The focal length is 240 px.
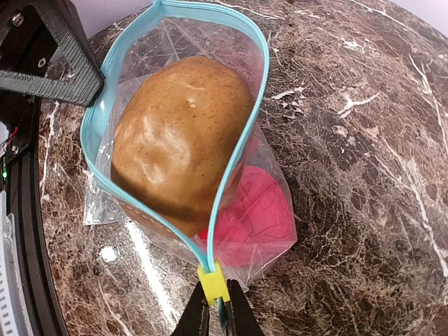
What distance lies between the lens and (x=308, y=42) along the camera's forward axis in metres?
0.28

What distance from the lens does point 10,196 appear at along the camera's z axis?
0.26m

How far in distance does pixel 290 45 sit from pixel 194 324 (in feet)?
1.06

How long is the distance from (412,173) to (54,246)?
371mm

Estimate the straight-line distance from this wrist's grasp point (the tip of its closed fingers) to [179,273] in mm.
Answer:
96

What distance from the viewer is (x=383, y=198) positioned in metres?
0.17

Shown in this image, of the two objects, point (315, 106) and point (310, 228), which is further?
point (315, 106)

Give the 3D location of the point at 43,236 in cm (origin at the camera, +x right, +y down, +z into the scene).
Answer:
(-20.0, 7.7, 21.7)

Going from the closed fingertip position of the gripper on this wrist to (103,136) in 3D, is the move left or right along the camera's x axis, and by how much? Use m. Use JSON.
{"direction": "left", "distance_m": 0.056}

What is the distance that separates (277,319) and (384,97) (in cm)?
24.9

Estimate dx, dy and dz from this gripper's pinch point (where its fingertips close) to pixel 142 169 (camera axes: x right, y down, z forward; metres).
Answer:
(-0.032, -0.052, 0.004)

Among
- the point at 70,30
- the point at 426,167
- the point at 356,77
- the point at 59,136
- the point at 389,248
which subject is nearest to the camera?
the point at 70,30

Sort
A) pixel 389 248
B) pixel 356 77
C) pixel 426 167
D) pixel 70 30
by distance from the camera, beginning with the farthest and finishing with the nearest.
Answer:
pixel 356 77 > pixel 426 167 > pixel 389 248 > pixel 70 30

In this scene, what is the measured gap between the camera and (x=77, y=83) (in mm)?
94

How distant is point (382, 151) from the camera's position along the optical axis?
0.627 ft

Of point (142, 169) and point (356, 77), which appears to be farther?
point (356, 77)

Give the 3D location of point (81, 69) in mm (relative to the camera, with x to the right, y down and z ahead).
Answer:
(-63, -46, 92)

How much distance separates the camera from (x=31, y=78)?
8.6cm

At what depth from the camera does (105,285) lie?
7.18 inches

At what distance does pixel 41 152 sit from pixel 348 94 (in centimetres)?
40.5

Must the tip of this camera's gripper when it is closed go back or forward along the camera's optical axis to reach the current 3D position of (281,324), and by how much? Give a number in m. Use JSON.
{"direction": "forward", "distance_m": 0.053}

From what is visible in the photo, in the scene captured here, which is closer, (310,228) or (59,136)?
(310,228)

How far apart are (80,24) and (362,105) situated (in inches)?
10.15

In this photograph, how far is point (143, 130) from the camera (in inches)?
3.80

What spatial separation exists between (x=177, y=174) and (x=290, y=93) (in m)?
0.19

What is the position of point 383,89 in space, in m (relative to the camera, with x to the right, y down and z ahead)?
(0.193, -0.092, 0.223)

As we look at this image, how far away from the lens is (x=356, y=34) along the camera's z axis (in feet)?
0.90
